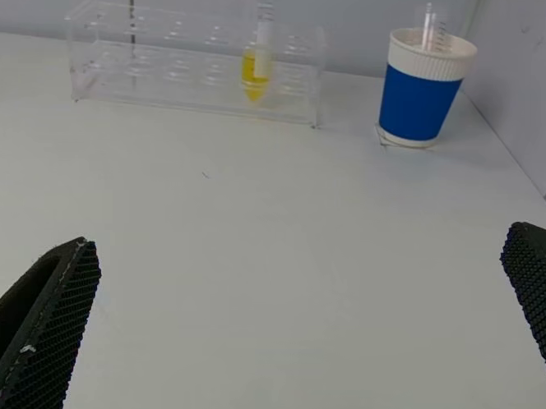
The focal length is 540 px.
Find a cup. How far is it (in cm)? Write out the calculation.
Location: (424, 71)
Edges: (417, 147), (432, 49)
Size in pixels = sqrt((432 - 417)**2 + (147 - 49)**2) = 99 px
Real size ~ 9.1 cm
Distance = focal length * real size / size in pixels = 540 * 9.1 / 99 = 49.6 cm
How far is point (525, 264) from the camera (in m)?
0.12
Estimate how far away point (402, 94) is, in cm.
48.1
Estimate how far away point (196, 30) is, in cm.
64.5
